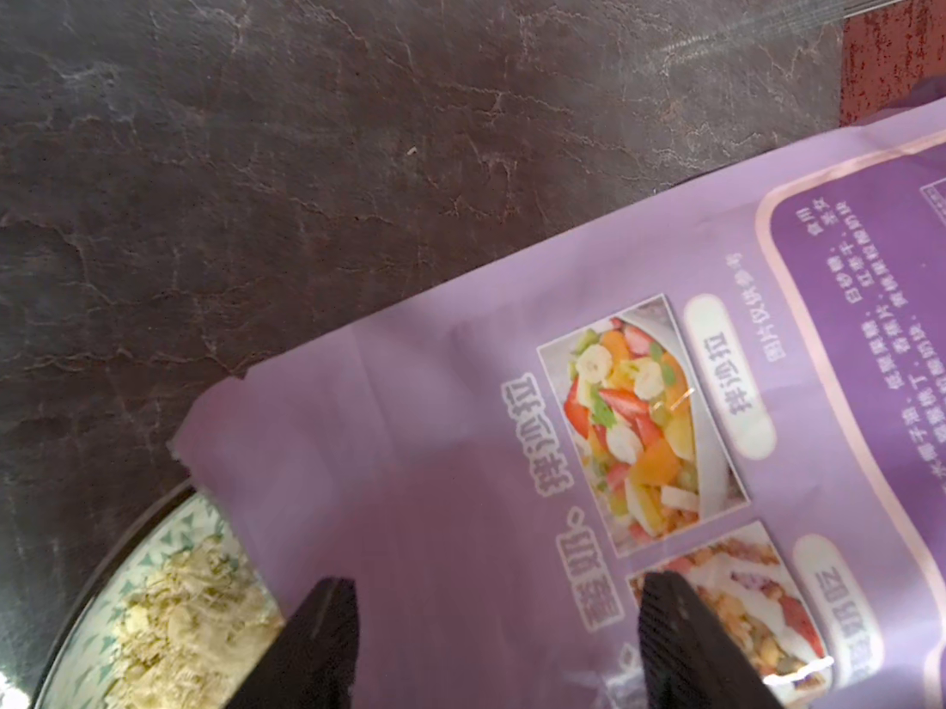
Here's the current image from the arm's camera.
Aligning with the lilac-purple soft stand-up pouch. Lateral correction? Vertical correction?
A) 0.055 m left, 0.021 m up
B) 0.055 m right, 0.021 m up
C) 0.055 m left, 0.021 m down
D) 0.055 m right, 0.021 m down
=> B
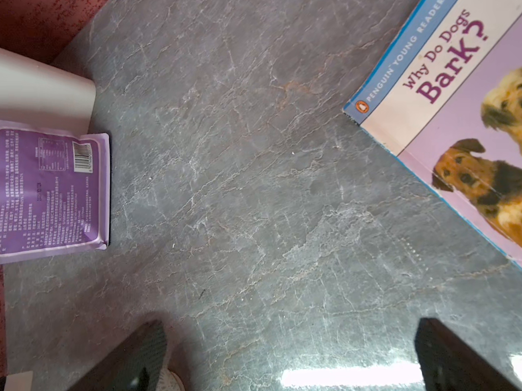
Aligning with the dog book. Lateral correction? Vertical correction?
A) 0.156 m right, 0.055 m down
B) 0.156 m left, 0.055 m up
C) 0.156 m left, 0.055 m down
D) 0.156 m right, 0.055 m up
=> D
